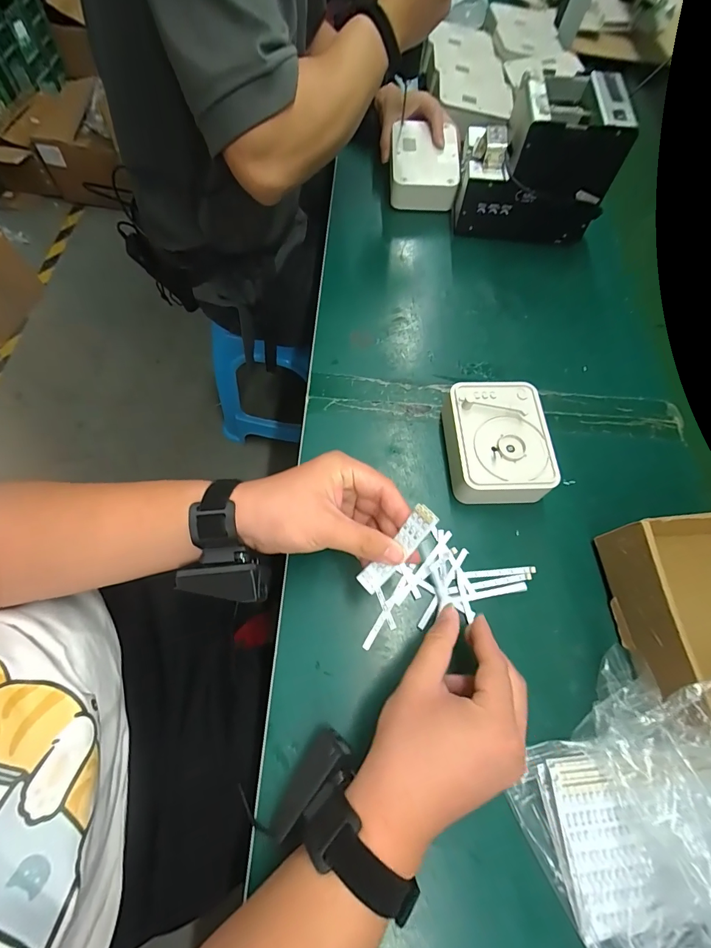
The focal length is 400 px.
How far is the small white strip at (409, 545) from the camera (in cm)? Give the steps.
Edges: (430, 510), (365, 589)
True size ≈ 8.1 cm
Size in pixels = √((430 - 365)² + (589 - 510)²) = 102 px
Distance = focal length · true size / size in pixels = 400 · 8.1 / 102 = 31.8 cm
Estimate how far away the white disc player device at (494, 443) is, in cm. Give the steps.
Edges: (501, 382), (501, 504)
True size ≈ 13.1 cm
Size in pixels = 504 - 382 = 122 px
Distance = focal length · true size / size in pixels = 400 · 13.1 / 122 = 43.0 cm
